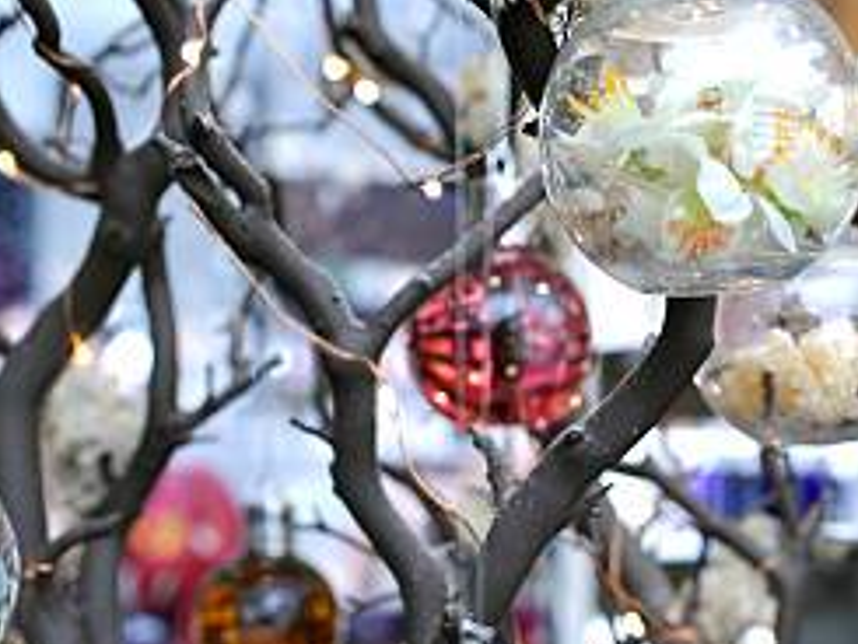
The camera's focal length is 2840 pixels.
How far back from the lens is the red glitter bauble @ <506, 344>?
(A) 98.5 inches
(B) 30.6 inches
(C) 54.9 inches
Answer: B
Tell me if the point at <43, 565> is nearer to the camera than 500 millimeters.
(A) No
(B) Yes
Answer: A
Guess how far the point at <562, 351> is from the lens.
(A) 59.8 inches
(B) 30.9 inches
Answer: B
